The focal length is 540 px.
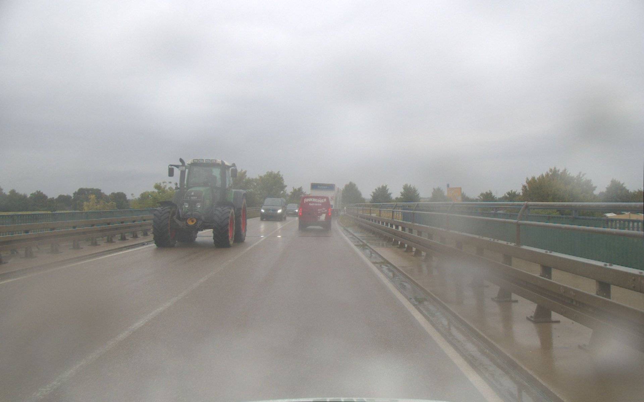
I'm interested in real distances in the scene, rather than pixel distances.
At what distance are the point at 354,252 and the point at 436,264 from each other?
4562mm

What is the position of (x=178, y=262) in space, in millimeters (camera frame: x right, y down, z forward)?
(-3568, 1481, 12991)

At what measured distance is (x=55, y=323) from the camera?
6524mm

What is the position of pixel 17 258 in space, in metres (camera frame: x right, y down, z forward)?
(-7.51, 1.40, 13.14)

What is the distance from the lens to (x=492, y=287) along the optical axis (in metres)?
8.84

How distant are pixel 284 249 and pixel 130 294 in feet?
28.3

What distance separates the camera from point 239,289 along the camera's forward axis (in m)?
9.23

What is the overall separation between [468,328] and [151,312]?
4.09 metres

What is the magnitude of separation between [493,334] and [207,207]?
14016mm

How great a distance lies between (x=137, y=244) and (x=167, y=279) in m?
9.13

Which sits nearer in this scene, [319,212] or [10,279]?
[10,279]

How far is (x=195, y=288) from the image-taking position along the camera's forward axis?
900 centimetres

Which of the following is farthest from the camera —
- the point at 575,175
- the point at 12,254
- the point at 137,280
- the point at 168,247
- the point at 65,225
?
the point at 575,175

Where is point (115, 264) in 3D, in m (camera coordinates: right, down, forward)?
(-4.90, 1.48, 12.52)

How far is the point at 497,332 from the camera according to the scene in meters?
6.04

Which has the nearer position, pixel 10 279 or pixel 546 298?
pixel 546 298

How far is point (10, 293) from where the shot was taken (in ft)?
28.6

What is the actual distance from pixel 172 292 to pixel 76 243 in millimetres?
8827

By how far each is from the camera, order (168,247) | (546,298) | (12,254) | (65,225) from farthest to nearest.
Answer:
(168,247), (65,225), (12,254), (546,298)

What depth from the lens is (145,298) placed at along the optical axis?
8.16 meters

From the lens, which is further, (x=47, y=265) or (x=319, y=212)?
(x=319, y=212)

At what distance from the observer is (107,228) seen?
1786 centimetres

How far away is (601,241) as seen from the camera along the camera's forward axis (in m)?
10.1
